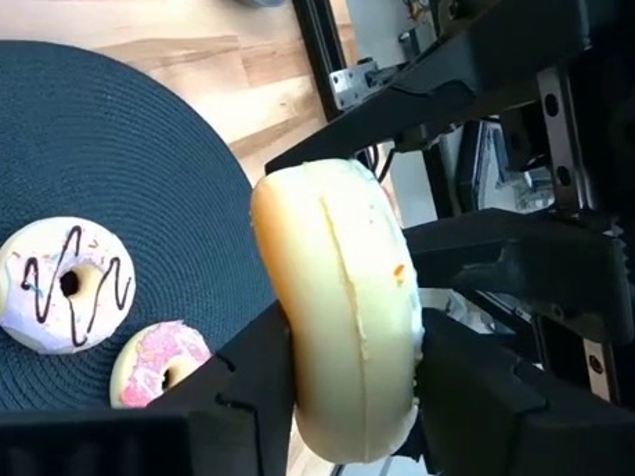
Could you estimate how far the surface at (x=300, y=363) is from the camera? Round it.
9 centimeters

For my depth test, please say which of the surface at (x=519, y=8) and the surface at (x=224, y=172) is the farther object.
the surface at (x=224, y=172)

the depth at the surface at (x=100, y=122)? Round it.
32 centimeters

